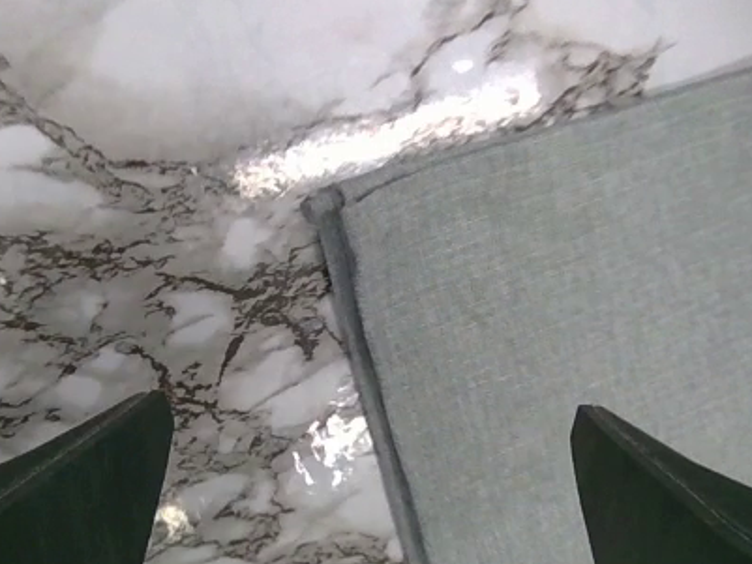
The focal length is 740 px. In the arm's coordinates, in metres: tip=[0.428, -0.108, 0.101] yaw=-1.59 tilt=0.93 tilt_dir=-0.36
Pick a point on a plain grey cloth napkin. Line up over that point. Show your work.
Plain grey cloth napkin: at (689, 261)
Where the gripper would land: (275, 391)
Error right in the image ≈ 0.159 m
Error up in the image ≈ 0.043 m
Image right, in the arm's axes = (cos(yaw), sin(yaw)) = (cos(-1.59), sin(-1.59)) = (-0.019, -1.000)
Image up, in the arm's axes = (-sin(yaw), cos(yaw)) = (1.000, -0.019)
Move = error right * image right + error up * image up = 0.159 * (-0.019, -1.000) + 0.043 * (1.000, -0.019) = (0.040, -0.160) m
Goal = tip + move = (0.428, -0.108) + (0.040, -0.160) = (0.468, -0.268) m
Distance to move = sqrt(0.040^2 + (-0.160)^2) = 0.165 m
Already lined up (within 0.02 m)? 0.165 >= 0.02, so no
